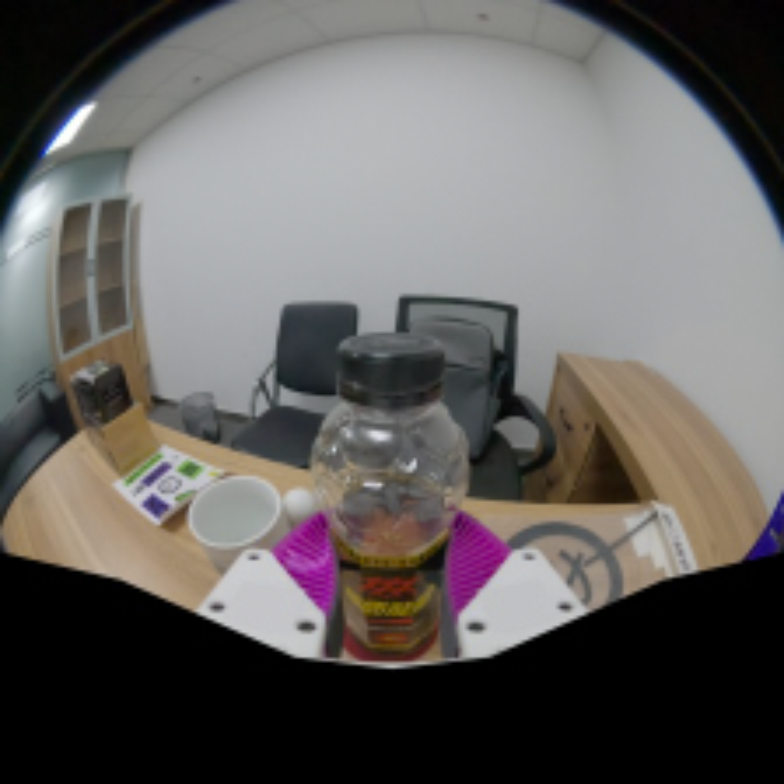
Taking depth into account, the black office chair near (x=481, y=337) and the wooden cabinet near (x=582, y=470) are 48.9 cm apart.
